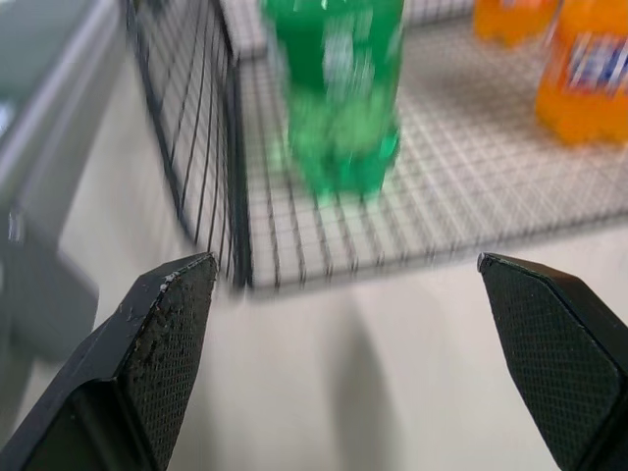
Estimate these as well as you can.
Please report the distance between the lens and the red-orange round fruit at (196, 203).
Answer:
There isn't a red-orange round fruit in this view.
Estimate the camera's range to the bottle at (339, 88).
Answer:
Roughly 6.3in.
